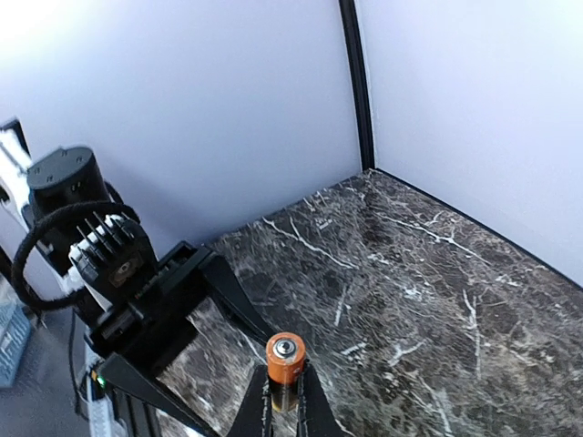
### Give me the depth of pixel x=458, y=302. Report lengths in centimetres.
approx. 44.8 centimetres

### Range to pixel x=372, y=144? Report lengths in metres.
approx. 0.874 metres

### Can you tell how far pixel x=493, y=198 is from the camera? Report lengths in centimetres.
approx. 55.3 centimetres

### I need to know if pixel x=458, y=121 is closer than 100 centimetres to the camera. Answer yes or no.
yes

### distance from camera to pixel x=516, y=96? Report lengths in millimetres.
approx. 413 millimetres

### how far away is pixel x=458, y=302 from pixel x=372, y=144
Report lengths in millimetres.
approx. 558 millimetres

